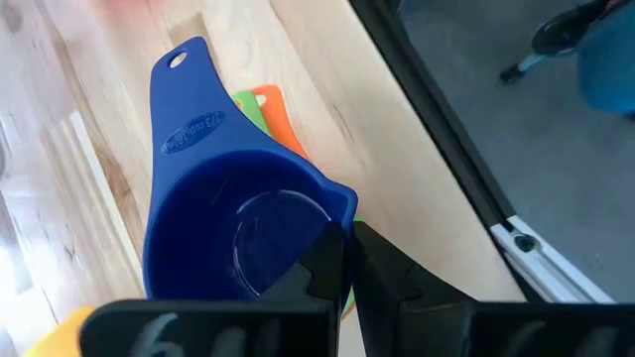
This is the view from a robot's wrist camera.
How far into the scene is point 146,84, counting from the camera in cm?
25.2 cm.

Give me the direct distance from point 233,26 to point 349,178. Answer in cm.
14.9 cm.

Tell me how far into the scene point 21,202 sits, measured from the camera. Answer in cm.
25.6 cm.

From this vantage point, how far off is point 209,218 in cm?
13.5 cm.

